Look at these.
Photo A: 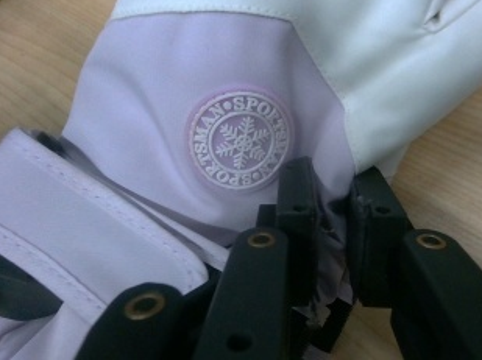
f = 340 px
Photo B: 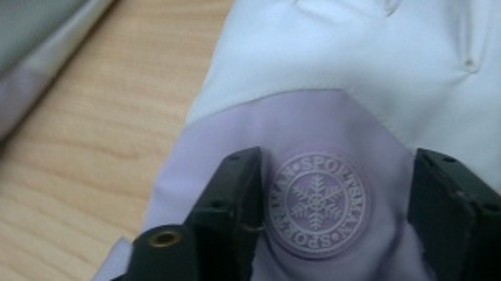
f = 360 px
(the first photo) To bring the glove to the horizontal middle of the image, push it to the right.
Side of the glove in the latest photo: right.
